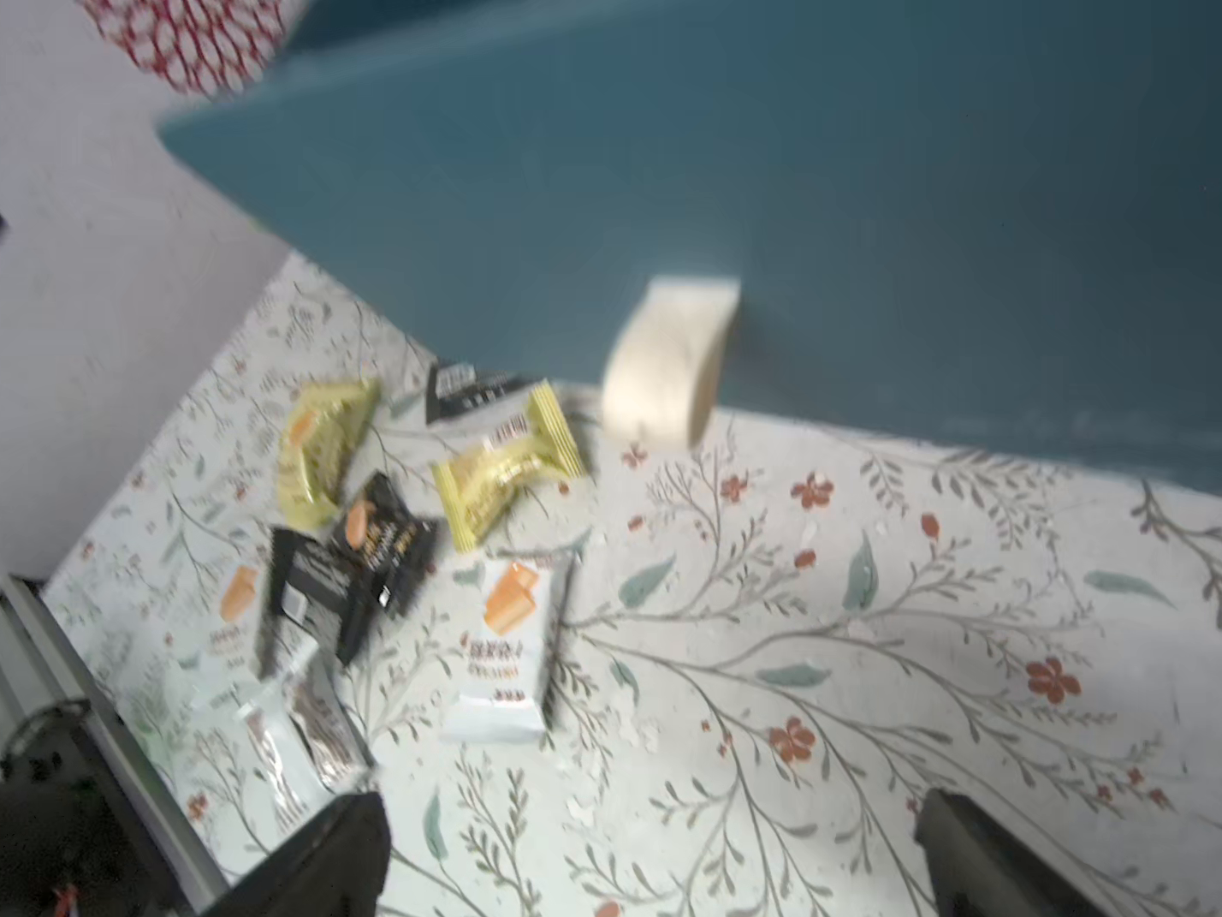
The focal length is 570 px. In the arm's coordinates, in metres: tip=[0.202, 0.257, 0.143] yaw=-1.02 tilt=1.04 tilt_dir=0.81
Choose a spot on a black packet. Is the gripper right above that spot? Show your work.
Black packet: pixel (381, 537)
Going straight down, the gripper lands at: (807, 845)
Gap right in the image ≈ -0.212 m
Gap up in the image ≈ 0.140 m
Image right, in the arm's axes = (cos(yaw), sin(yaw)) = (cos(-1.02), sin(-1.02)) = (0.523, -0.852)
Image up, in the arm's axes = (-sin(yaw), cos(yaw)) = (0.852, 0.523)
Move = gap right × image right + gap up × image up = -0.212 × (0.523, -0.852) + 0.140 × (0.852, 0.523) = (0.008, 0.254) m
Target = tip + move = (0.202, 0.257) + (0.008, 0.254) = (0.210, 0.511) m
Length of the move = √(0.008² + 0.254²) = 0.254 m
Lined up (within 0.02 m)? 0.254 ≥ 0.02, so no
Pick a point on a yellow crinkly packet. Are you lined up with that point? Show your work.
Yellow crinkly packet: pixel (530, 447)
Going straight down, the gripper lands at: (807, 845)
Gap right in the image ≈ -0.111 m
Gap up in the image ≈ 0.165 m
Image right, in the arm's axes = (cos(yaw), sin(yaw)) = (cos(-1.02), sin(-1.02)) = (0.523, -0.852)
Image up, in the arm's axes = (-sin(yaw), cos(yaw)) = (0.852, 0.523)
Move = gap right × image right + gap up × image up = -0.111 × (0.523, -0.852) + 0.165 × (0.852, 0.523) = (0.083, 0.181) m
Target = tip + move = (0.202, 0.257) + (0.083, 0.181) = (0.285, 0.438) m
Length of the move = √(0.083² + 0.181²) = 0.199 m
Lined up (within 0.02 m)? 0.199 ≥ 0.02, so no
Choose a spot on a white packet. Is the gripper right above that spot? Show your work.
White packet: pixel (501, 672)
Going straight down, the gripper lands at: (807, 845)
Gap right in the image ≈ -0.125 m
Gap up in the image ≈ 0.064 m
Image right, in the arm's axes = (cos(yaw), sin(yaw)) = (cos(-1.02), sin(-1.02)) = (0.523, -0.852)
Image up, in the arm's axes = (-sin(yaw), cos(yaw)) = (0.852, 0.523)
Move = gap right × image right + gap up × image up = -0.125 × (0.523, -0.852) + 0.064 × (0.852, 0.523) = (-0.011, 0.140) m
Target = tip + move = (0.202, 0.257) + (-0.011, 0.140) = (0.191, 0.397) m
Length of the move = √((-0.011)² + 0.140²) = 0.140 m
Lined up (within 0.02 m)? 0.140 ≥ 0.02, so no
